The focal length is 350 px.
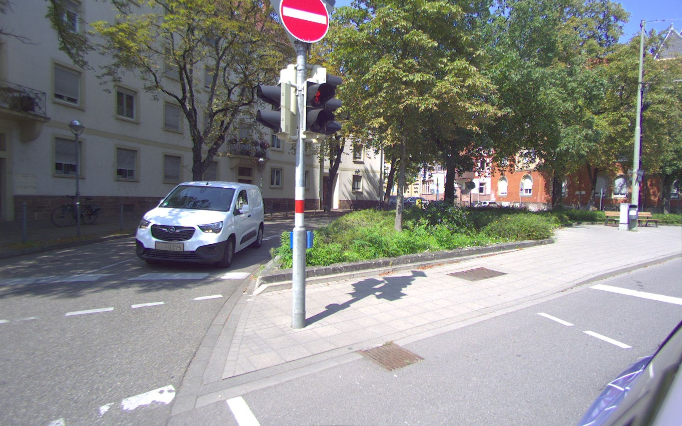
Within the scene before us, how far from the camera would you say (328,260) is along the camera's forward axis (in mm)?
6757

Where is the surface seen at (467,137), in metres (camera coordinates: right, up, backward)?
(6.83, 3.57, -18.37)

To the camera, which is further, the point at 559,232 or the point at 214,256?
the point at 559,232

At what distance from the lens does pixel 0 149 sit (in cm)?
1303

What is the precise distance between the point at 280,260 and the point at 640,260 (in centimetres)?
894

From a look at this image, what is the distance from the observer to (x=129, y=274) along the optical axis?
20.8 feet

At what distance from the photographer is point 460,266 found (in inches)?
308

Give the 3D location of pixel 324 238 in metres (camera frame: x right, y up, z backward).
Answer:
(-0.29, -0.69, -8.63)

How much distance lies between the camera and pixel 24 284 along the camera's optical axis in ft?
18.2

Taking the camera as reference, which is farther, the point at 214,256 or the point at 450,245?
the point at 450,245

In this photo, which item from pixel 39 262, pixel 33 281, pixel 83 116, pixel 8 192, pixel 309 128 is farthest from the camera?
pixel 83 116

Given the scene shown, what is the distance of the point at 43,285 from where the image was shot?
550cm

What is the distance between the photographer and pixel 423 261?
7798mm

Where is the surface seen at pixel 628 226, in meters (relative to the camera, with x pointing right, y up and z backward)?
(14.63, -0.86, -17.68)

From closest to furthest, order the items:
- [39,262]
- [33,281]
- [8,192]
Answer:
[33,281]
[39,262]
[8,192]

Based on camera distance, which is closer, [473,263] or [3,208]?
[473,263]

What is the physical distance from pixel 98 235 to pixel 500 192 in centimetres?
4902

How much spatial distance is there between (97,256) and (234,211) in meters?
3.36

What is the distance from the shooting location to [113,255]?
8.10 m

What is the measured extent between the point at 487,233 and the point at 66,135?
17406 millimetres

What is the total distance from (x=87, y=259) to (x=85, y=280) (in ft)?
6.80

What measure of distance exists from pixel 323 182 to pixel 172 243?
26750mm

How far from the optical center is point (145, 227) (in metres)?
6.87
